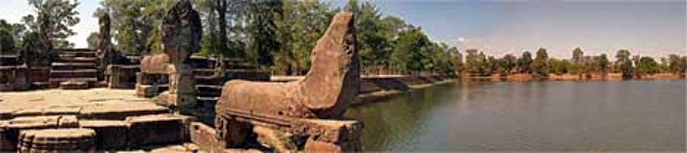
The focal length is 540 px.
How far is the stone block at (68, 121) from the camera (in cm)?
702.0
